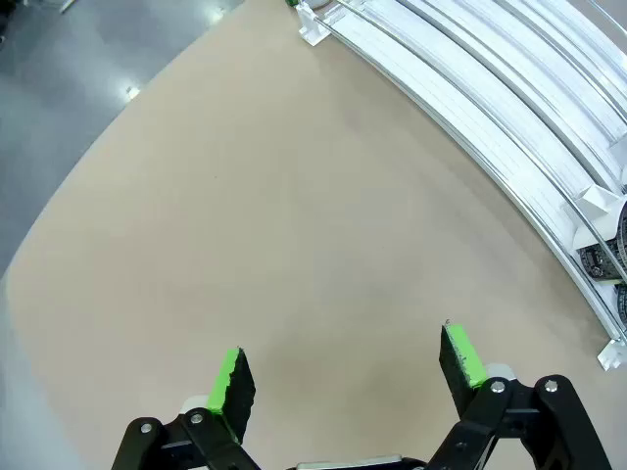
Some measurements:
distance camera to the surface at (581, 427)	0.07 m
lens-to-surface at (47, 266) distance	0.31 m
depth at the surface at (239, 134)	0.28 m
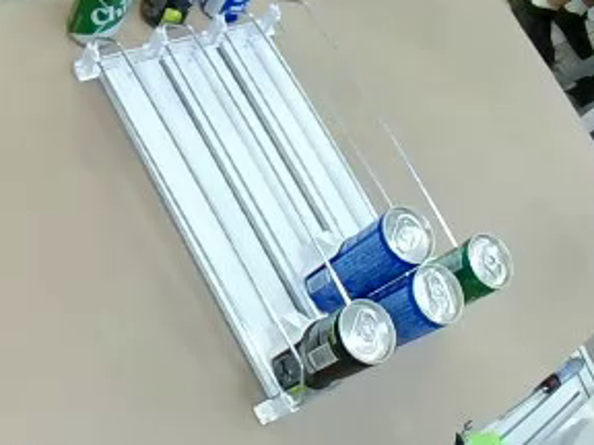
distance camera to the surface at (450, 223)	0.85 m
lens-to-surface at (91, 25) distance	0.68 m
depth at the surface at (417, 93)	0.91 m
